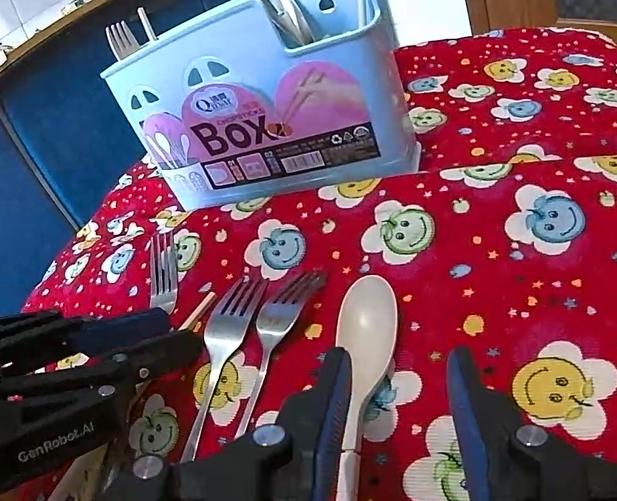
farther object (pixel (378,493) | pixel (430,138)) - pixel (430,138)
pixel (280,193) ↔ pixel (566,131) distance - 20cm
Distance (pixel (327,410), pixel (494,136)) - 24cm
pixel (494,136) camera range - 26cm
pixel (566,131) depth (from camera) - 22cm
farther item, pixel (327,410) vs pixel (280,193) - pixel (280,193)
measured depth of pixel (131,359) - 17cm
